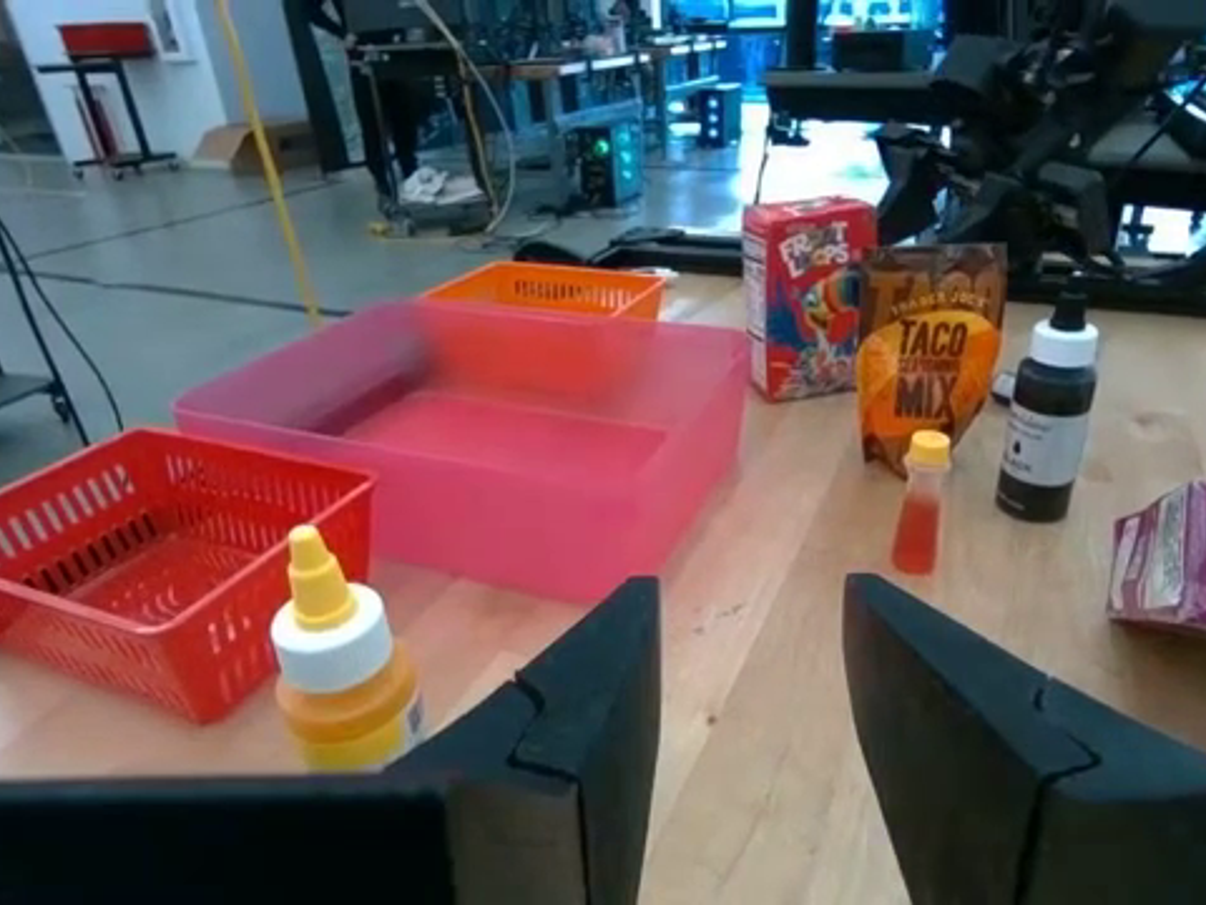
Measured horizontally, which is nearer the right border of the photo: the taco mix packet @ [930, 290] or the yellow-capped bottle @ [350, 682]? Answer in JSON. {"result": "the taco mix packet"}
Suppose the camera were aimed squarely at the yellow-capped bottle @ [350, 682]. Which way, left or right, should it pan to center the dark bottle @ [1048, 426]? Answer in JSON. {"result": "right"}
Turning the camera which way, left or right, would fail to move the dark bottle @ [1048, 426] toward the centre of the frame? Answer in JSON. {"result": "left"}
Someone says the taco mix packet @ [930, 290] is farther from the camera than the yellow-capped bottle @ [350, 682]. Are they right? Answer in JSON. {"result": "yes"}
